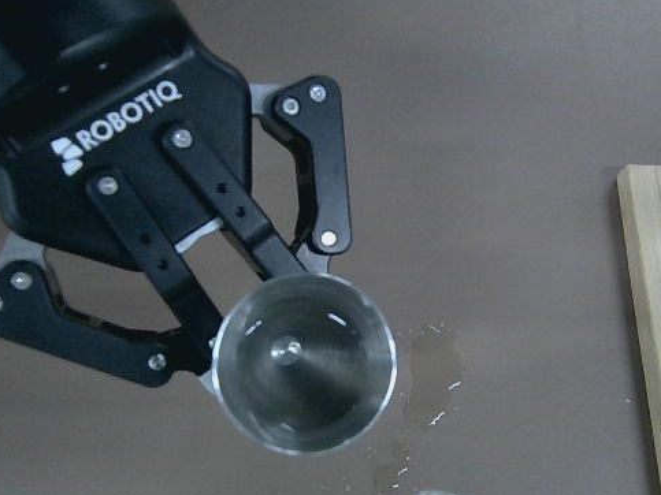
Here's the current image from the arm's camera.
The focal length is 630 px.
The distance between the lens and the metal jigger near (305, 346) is 18.5 cm.
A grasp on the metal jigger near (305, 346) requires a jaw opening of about 4.8 cm.
